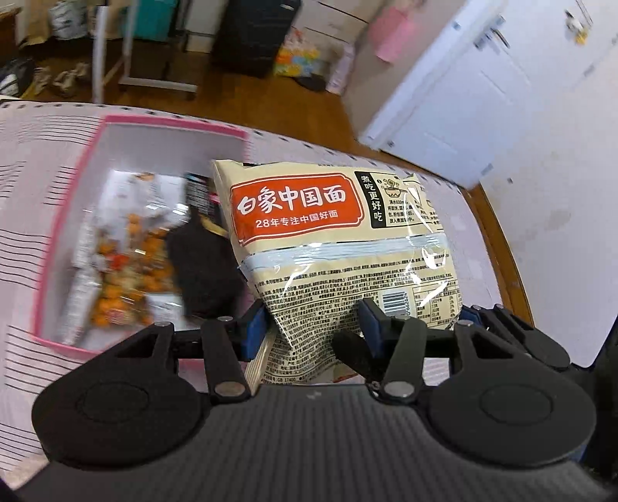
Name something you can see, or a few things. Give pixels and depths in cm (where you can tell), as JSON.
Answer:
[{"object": "cream instant-noodle packet", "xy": [331, 247], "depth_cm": 15.5}, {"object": "striped cloth", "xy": [31, 185]}, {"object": "white door", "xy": [483, 89], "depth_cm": 116.5}, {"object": "pink-rimmed white box", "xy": [69, 216], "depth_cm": 23.3}]

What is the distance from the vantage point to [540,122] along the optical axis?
1.300 meters

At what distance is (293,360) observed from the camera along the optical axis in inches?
5.46

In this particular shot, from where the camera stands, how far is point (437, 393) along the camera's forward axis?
0.184 feet

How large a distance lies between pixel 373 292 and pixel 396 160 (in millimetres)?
1595

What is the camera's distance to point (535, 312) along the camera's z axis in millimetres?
1307

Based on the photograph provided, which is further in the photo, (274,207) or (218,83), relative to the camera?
(218,83)

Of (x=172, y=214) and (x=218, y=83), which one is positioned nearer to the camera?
(x=172, y=214)

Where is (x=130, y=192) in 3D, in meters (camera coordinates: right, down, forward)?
(-0.265, -0.068, 0.358)

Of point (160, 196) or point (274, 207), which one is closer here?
point (274, 207)

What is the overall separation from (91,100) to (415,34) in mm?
1535

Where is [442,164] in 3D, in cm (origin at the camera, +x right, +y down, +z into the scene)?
(83.2, -48.0, 166.7)

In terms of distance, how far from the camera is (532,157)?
1392 mm

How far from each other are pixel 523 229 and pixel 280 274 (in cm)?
190.4

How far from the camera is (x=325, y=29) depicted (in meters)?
1.421

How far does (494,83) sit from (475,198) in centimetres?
91.0

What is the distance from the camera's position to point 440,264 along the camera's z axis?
0.172 m

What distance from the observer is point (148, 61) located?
1.029 meters
